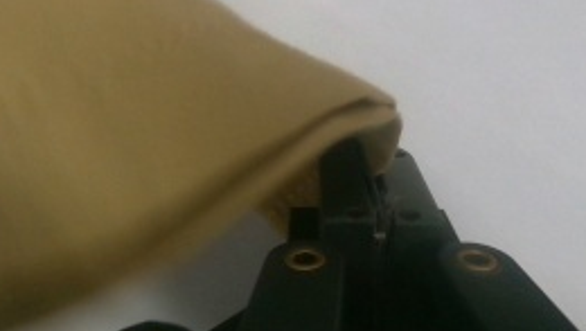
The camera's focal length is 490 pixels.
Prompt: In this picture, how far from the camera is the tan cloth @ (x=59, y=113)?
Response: about 5.1in

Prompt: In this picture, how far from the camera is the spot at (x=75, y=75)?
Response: about 5.3in

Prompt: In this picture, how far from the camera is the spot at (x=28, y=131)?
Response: about 4.8in

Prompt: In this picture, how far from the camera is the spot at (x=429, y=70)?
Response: about 6.1in

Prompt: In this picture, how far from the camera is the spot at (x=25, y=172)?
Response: about 4.6in

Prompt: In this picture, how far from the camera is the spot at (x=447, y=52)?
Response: about 6.3in

